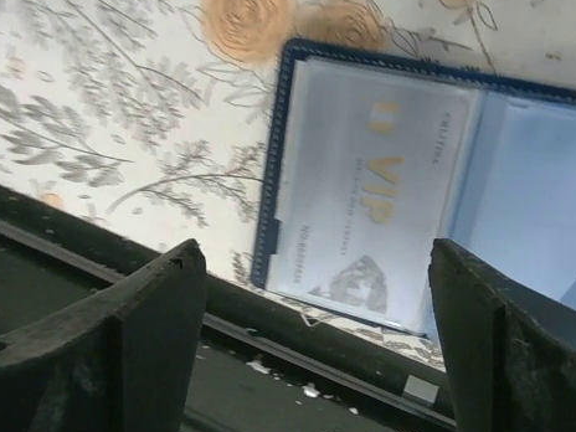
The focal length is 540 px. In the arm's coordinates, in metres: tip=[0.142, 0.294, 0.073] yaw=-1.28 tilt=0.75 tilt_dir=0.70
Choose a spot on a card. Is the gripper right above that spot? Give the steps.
Card: pixel (366, 193)
Going straight down, the gripper lands at: (369, 208)
Error right in the image ~ -0.001 m
Error up in the image ~ 0.006 m
Image right, in the arm's axes = (cos(yaw), sin(yaw)) = (cos(-1.28), sin(-1.28)) = (0.287, -0.958)
Image up, in the arm's axes = (-sin(yaw), cos(yaw)) = (0.958, 0.287)
Move = error right * image right + error up * image up = -0.001 * (0.287, -0.958) + 0.006 * (0.958, 0.287) = (0.005, 0.003) m
Goal = tip + move = (0.142, 0.294) + (0.005, 0.003) = (0.147, 0.297) m
Distance to move = sqrt(0.005**2 + 0.003**2) = 0.006 m
Lined up (within 0.02 m)? 0.006 < 0.02, so yes
